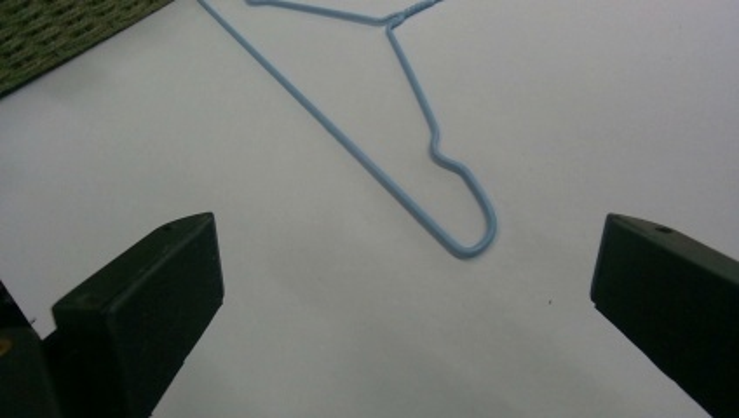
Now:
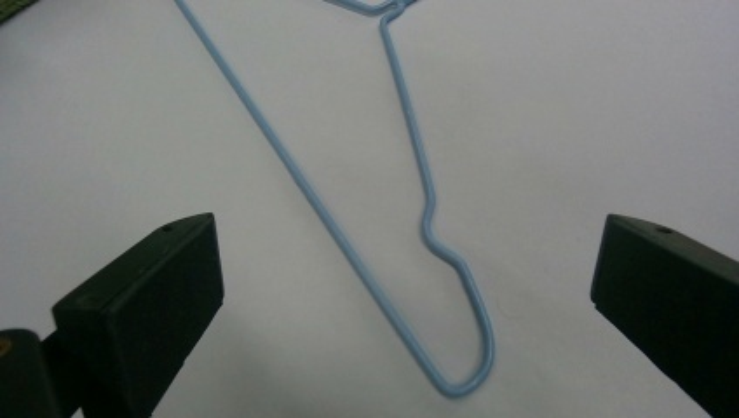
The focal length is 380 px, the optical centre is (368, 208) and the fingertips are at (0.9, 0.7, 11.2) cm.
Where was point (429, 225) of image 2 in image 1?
[436, 146]
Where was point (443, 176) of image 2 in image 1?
[444, 117]
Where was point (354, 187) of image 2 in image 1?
[374, 130]
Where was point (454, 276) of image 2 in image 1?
[459, 179]
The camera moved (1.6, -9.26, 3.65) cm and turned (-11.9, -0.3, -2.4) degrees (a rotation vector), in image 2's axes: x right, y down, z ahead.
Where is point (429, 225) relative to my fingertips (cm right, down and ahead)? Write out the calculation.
Same point in image 1: (436, 146)
Lens distortion: small
Without the rotation = (436, 146) rotated by (11.9, 0.3, 2.4) degrees = (446, 64)
Parallax in y = 64 - 225 = -161 px
Pixels from centre = 64 - 208 = -144 px
Depth = (focal length · move down - pixels from centre · move ahead) / parallax = (380 · (-9.26) - (-144) · 3.65) / (-161) = (-3518.8 - (-525.6)) / (-161) = -2993.2 / (-161) = 18.6 cm
Right of the camera = (x - centre x) · depth / focal length = (429 - 368) · 18.6 / 380 = 3.0 cm
Down from the camera = (y - centre y) · depth / focal length = (225 - 208) · 18.6 / 380 = 0.8 cm
Offset = (right, down, depth) - fingertips = (3.0, 0.8, 18.6) - (0.9, 0.7, 11.2) = (2.1, 0.1, 7.4) cm
Between the fingers? no
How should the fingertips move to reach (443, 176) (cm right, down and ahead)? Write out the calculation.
Same point in image 1: (444, 117)
Lens distortion: small
Without the rotation = (444, 117) rotated by (11.9, 0.3, 2.4) degrees = (458, 31)
Parallax in y = 31 - 176 = -145 px
Pixels from centre = 31 - 208 = -177 px
Depth = (focal length · move down - pixels from centre · move ahead) / parallax = (380 · (-9.26) - (-177) · 3.65) / (-145) = (-3518.8 - (-646.05)) / (-145) = -2872.75 / (-145) = 19.8 cm
Right of the camera = (x - centre x) · depth / focal length = (443 - 368) · 19.8 / 380 = 3.9 cm
Down from the camera = (y - centre y) · depth / focal length = (176 - 208) · 19.8 / 380 = -1.7 cm
Offset = (right, down, depth) - fingertips = (3.9, -1.7, 19.8) - (0.9, 0.7, 11.2) = (3.0, -2.4, 8.6) cm
Between the fingers? no
